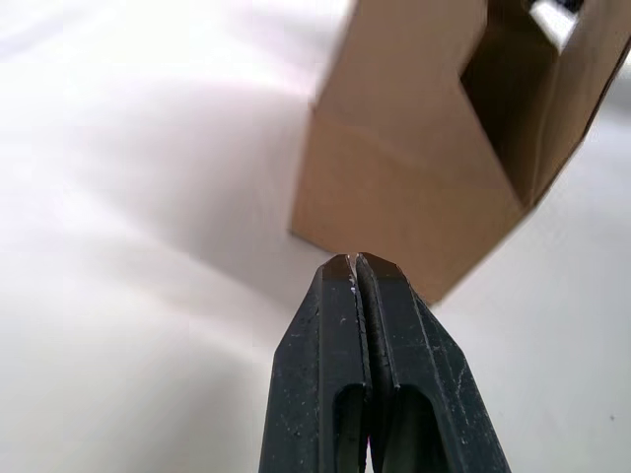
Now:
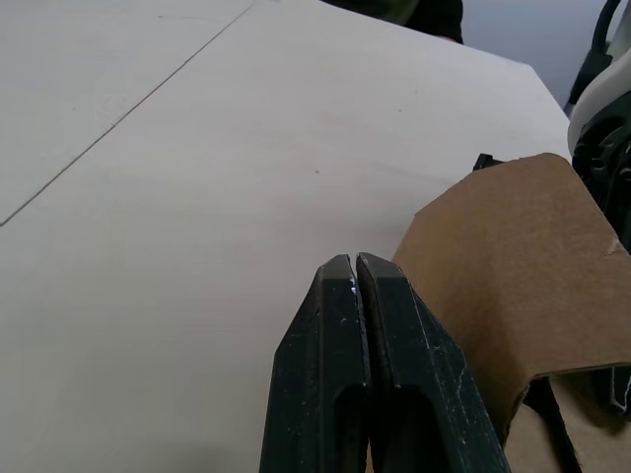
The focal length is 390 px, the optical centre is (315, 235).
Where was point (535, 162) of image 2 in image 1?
out of view
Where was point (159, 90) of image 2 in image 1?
out of view
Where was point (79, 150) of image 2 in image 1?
out of view
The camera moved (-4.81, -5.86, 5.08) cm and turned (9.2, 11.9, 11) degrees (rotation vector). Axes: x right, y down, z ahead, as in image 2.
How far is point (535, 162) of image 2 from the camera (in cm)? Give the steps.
In image 1: out of view, so can't triangulate
Depth by eye ≈ 11.2 cm
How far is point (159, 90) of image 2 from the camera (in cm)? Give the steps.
In image 1: out of view, so can't triangulate
Depth by eye ≈ 30.2 cm
